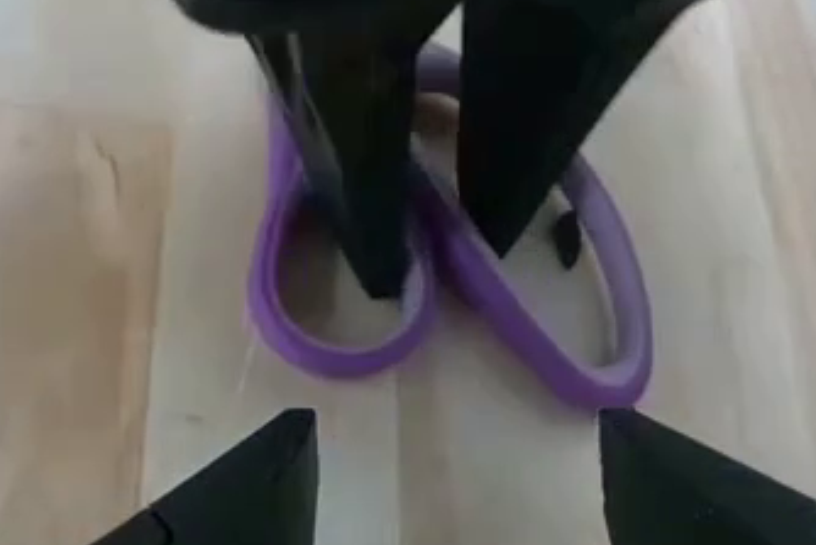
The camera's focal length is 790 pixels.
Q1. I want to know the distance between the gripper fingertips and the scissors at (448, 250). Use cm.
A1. 5.1

